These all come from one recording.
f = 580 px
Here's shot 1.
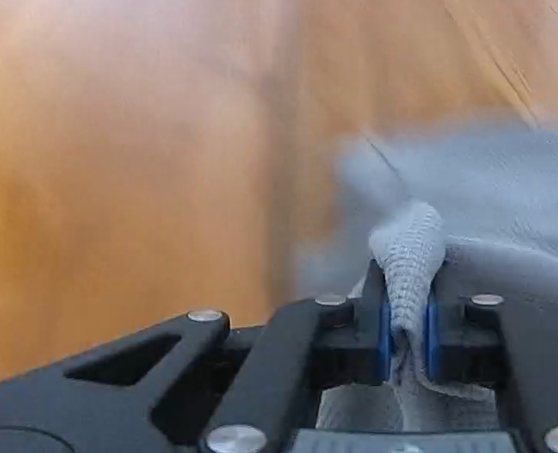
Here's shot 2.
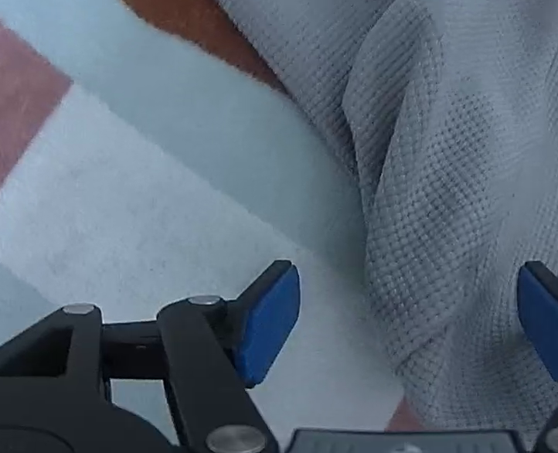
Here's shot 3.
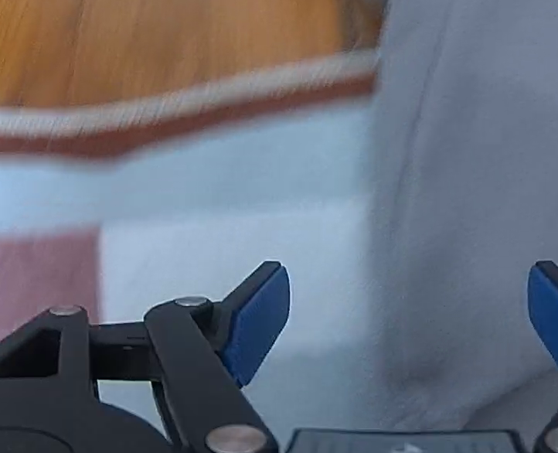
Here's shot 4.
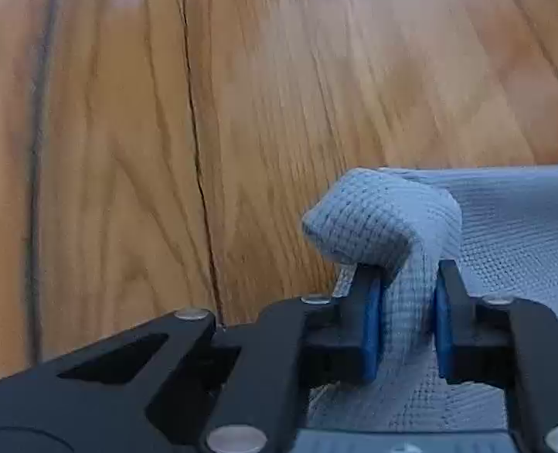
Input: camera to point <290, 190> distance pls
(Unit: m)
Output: Approximately 0.255 m.
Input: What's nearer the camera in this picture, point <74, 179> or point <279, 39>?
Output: The closer one is point <74, 179>.
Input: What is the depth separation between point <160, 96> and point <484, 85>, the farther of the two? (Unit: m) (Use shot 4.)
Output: Depth difference is 0.089 m.
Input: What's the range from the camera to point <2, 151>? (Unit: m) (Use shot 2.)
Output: Somewhere near 0.145 m.
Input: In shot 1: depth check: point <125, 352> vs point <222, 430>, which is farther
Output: I think point <125, 352>.
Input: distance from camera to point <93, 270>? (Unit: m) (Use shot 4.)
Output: Point <93, 270> sits about 0.208 m away.
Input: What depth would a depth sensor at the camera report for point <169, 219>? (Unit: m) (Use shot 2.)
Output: Its depth is about 0.156 m.
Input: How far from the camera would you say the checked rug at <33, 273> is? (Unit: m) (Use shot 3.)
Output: Maybe 0.238 m.
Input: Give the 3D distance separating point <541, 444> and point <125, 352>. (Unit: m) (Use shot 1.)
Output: 0.065 m or so.
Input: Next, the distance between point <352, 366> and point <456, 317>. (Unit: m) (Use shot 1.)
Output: roughly 0.023 m
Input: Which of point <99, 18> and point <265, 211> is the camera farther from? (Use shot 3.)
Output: It would be point <99, 18>.
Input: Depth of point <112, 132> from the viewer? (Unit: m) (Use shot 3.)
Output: Around 0.257 m.
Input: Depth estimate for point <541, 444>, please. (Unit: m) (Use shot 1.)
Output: That's 0.059 m.
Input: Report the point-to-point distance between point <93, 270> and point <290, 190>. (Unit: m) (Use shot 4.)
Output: Around 0.094 m.
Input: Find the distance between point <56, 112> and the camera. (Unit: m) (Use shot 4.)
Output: Around 0.231 m.
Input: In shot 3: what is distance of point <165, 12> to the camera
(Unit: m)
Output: Somewhere near 0.280 m.
